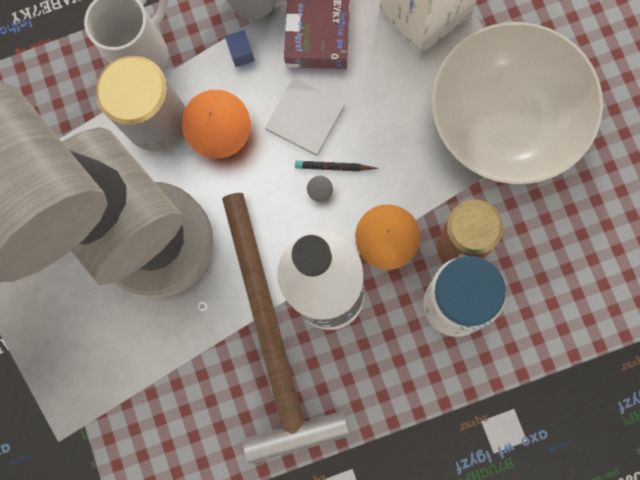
Q: What's the distance to the ball at (319, 188) from the camera position (centimeters)?
A: approximately 92.7 cm
Q: I need the actual distance from the hammer at (273, 353) to the can at (141, 102), not the on-screen one. Measure in centimeters.
A: approximately 29.5 cm
Q: Quick one: depth of the can at (141, 102) (centimeters)?
A: approximately 87.0 cm
